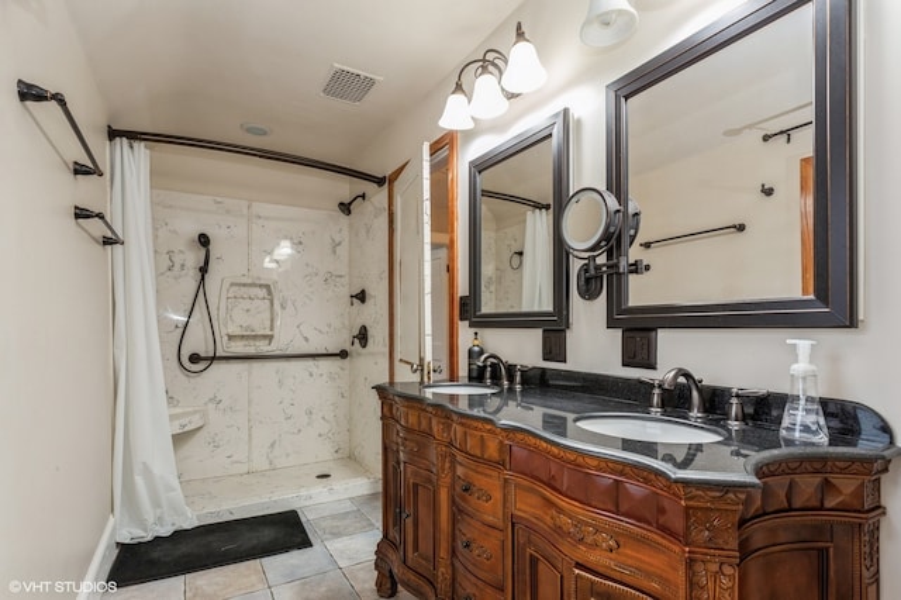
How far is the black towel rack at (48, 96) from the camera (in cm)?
122.8
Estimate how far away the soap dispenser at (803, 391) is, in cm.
96.1
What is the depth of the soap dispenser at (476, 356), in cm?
211.9
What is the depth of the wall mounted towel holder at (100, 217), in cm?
224.9
